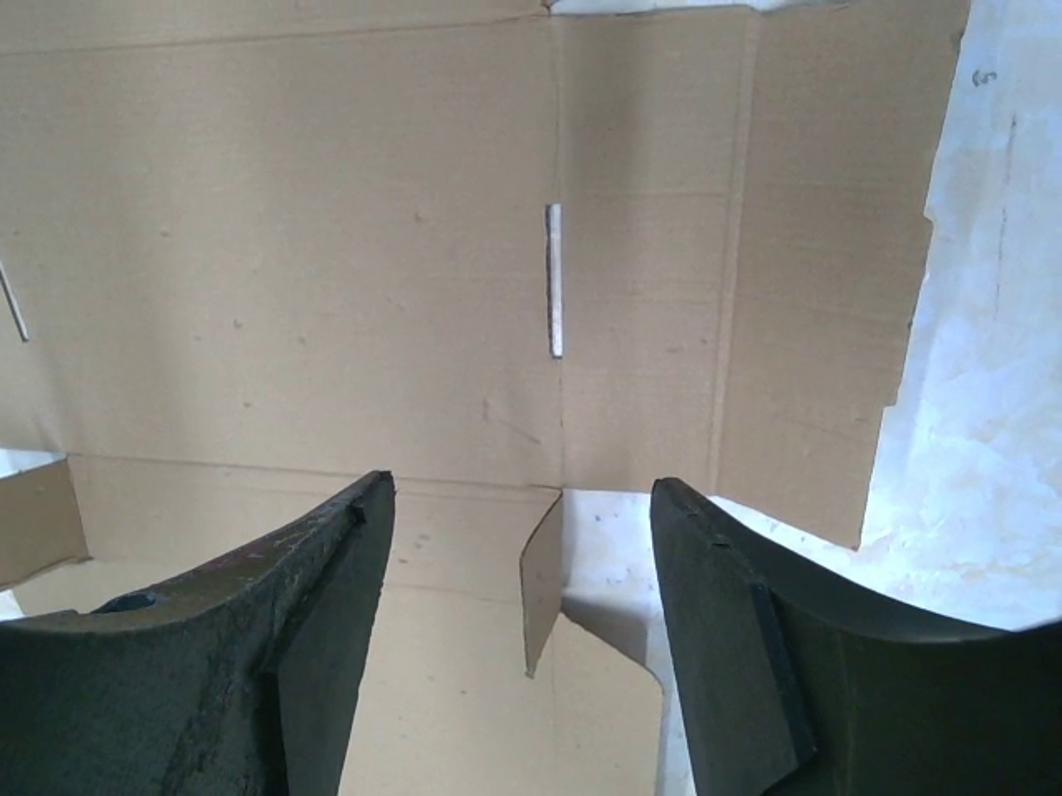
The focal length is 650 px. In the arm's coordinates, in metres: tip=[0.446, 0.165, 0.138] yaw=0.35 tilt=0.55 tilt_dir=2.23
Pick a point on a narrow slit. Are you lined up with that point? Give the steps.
Narrow slit: pixel (555, 279)
Where the gripper would land: (573, 352)
Error right in the picture ~ -0.008 m
Error up in the picture ~ 0.028 m
Picture right, in the arm's axes = (cos(yaw), sin(yaw)) = (cos(0.35), sin(0.35)) = (0.939, 0.343)
Picture up, in the arm's axes = (-sin(yaw), cos(yaw)) = (-0.343, 0.939)
Move = error right * picture right + error up * picture up = -0.008 * (0.939, 0.343) + 0.028 * (-0.343, 0.939) = (-0.017, 0.024) m
Target = tip + move = (0.446, 0.165) + (-0.017, 0.024) = (0.429, 0.189) m
Length of the move = sqrt((-0.017)**2 + 0.024**2) = 0.029 m
Lined up (within 0.02 m)? 0.029 >= 0.02, so no
